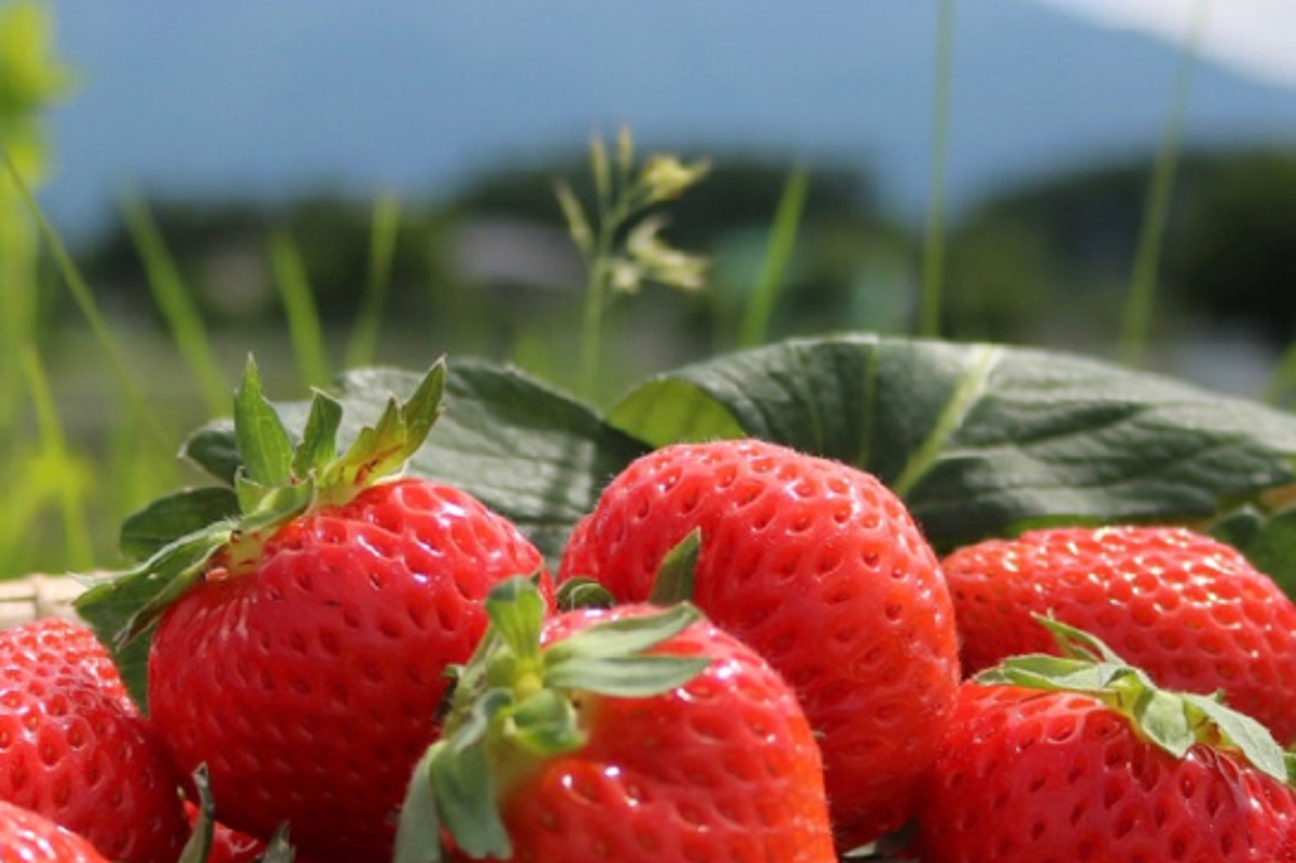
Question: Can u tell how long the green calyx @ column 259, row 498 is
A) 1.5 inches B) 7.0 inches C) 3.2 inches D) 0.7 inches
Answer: A)

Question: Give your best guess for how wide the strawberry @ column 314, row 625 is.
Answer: 1.3 inches

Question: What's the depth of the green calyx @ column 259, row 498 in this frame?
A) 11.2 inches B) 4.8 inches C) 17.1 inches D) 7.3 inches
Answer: A)

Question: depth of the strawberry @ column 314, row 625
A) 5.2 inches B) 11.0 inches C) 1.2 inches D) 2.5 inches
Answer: B)

